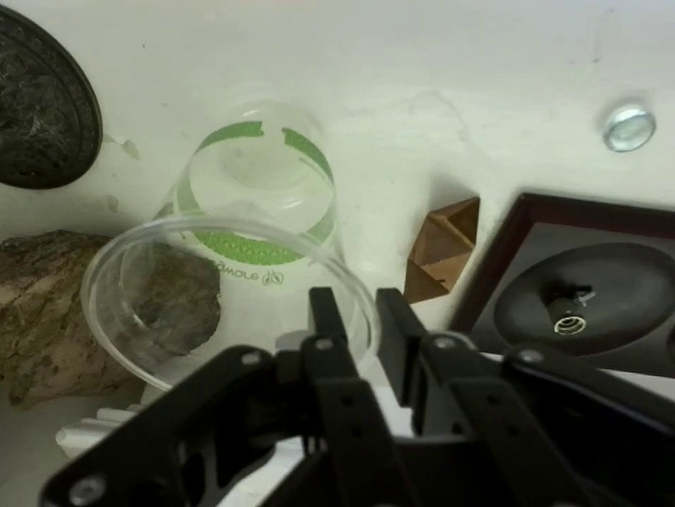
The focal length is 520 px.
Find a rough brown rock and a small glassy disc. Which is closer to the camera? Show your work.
Rough brown rock: pixel (35, 309), depth ≈ 25.1 cm
Small glassy disc: pixel (628, 128), depth ≈ 20.6 cm
Depths: 20.6 < 25.1
Answer: small glassy disc
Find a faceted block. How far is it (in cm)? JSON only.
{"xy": [446, 242], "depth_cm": 24.6}
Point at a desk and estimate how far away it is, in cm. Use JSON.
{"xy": [512, 77], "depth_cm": 20.3}
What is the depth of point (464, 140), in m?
0.224
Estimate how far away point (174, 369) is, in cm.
20.7
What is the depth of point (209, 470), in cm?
10.4
